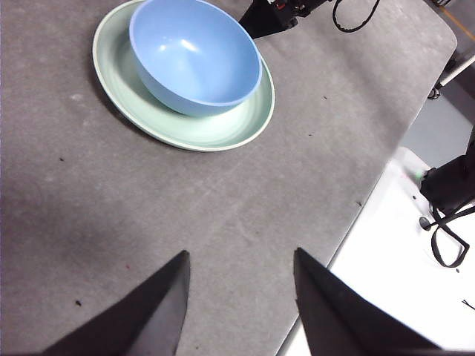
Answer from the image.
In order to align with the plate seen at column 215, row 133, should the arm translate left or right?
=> left
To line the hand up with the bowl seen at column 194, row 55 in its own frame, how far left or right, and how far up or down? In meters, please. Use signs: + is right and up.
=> -0.059, 0.067
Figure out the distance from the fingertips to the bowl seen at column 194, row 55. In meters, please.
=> 0.337
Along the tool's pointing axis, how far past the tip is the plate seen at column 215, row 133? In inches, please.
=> 10.2
